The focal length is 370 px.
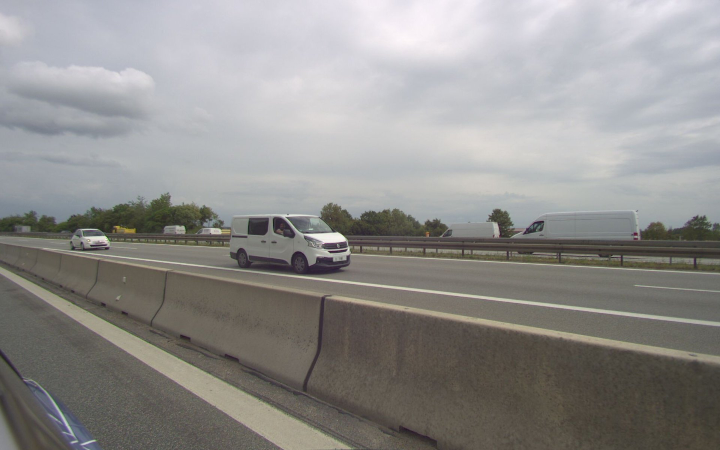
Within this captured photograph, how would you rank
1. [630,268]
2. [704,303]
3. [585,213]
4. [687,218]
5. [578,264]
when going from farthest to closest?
[585,213] → [687,218] → [578,264] → [630,268] → [704,303]

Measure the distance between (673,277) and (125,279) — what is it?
13.7 metres

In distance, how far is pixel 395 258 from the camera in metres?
17.7

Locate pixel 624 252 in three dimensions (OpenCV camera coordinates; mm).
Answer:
(9526, 993, 13182)

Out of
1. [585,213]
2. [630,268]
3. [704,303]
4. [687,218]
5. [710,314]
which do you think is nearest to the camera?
[710,314]

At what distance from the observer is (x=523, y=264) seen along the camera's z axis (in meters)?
14.4

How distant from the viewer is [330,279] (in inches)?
419

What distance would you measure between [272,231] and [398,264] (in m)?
5.17

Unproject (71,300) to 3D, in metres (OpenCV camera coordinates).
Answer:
(-5.96, 1.57, 7.90)

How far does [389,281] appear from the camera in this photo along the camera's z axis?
10148 millimetres

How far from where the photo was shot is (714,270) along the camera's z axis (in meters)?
12.0

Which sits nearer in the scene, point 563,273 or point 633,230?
point 563,273

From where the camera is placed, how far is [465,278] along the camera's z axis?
34.6 feet

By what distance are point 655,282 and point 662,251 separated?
161 inches

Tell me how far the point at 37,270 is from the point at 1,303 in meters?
5.11

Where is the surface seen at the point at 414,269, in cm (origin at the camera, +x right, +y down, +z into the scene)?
(206, 153, 1275)

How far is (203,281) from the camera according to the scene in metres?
10.7

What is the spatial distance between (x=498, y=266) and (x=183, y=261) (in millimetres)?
13698

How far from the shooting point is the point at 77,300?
7831 mm

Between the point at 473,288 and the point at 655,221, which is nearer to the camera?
the point at 473,288

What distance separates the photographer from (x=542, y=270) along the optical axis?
40.5 feet

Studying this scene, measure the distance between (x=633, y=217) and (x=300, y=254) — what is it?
18334mm

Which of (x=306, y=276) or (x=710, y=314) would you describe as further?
(x=306, y=276)
